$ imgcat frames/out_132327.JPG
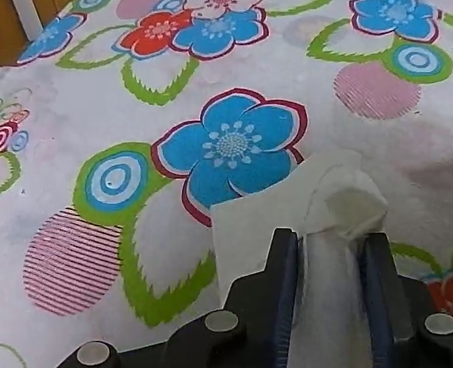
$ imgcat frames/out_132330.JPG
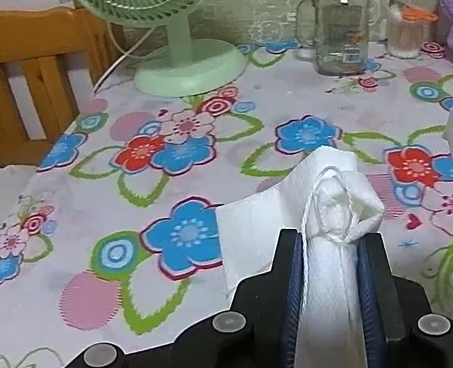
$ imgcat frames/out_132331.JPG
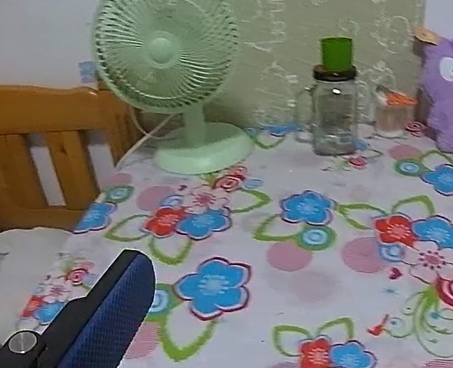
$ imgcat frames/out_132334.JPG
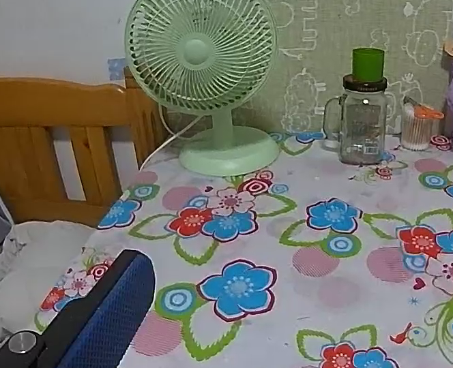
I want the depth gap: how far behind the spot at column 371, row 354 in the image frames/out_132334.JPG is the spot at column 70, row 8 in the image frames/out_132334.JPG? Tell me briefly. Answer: Depth difference is 43.3cm.
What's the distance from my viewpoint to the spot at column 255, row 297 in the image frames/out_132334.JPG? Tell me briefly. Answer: Somewhere near 43.5cm.
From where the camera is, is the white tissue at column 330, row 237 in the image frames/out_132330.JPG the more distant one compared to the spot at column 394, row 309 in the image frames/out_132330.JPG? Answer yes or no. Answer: yes
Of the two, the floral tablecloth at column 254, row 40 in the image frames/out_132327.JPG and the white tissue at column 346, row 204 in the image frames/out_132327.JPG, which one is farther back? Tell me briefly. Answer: I think the floral tablecloth.
